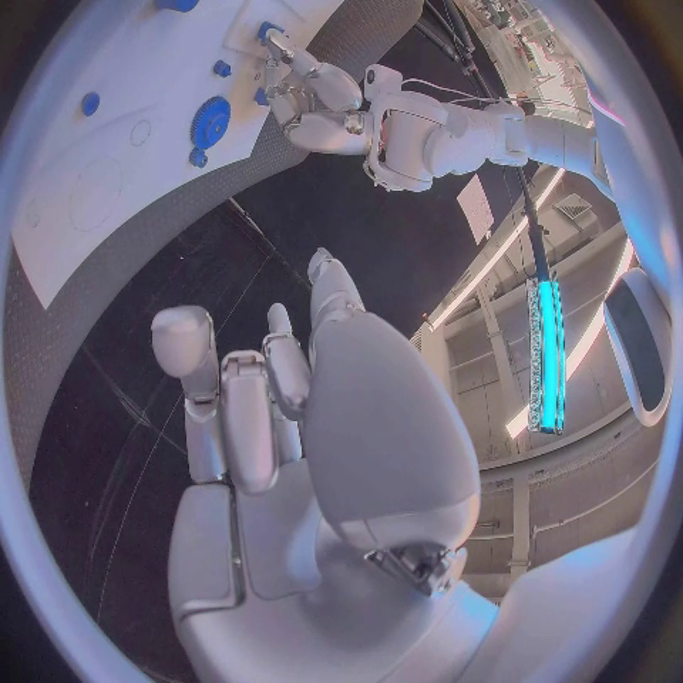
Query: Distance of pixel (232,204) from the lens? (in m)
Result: 0.77 meters
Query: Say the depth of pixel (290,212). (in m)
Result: 0.90 meters
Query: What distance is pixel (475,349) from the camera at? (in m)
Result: 2.45 meters
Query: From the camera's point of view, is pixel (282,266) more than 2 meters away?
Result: No
